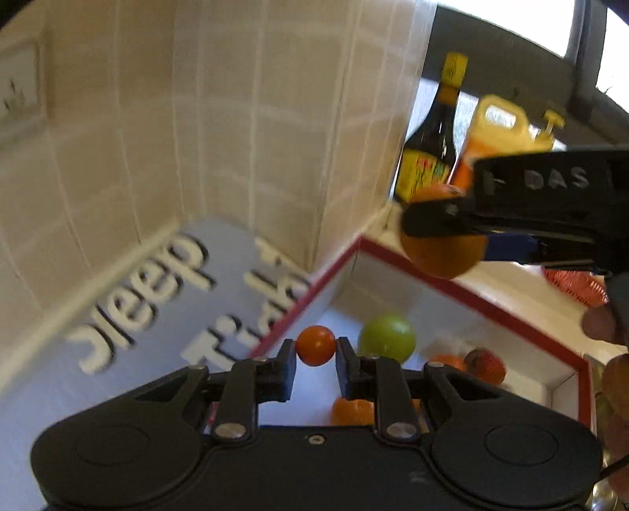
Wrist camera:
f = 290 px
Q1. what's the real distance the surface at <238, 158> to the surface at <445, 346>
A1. about 27.9 cm

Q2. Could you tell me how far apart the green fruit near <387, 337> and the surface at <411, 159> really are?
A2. about 28.7 cm

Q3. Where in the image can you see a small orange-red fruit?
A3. <315, 345>

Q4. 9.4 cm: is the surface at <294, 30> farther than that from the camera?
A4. yep

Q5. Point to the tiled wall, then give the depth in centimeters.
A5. <235, 117>, 22.5 cm

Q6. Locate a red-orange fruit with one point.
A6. <485, 365>

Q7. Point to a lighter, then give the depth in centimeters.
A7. I can't tell, because I don't see any lighter.

